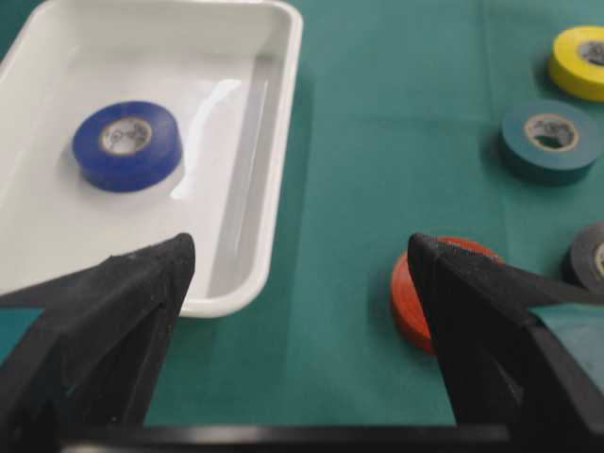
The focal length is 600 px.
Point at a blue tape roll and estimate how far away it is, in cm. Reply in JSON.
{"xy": [126, 146], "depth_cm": 44.2}
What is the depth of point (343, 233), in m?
0.400
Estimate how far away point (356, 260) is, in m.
0.387
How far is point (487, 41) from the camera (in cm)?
52.1
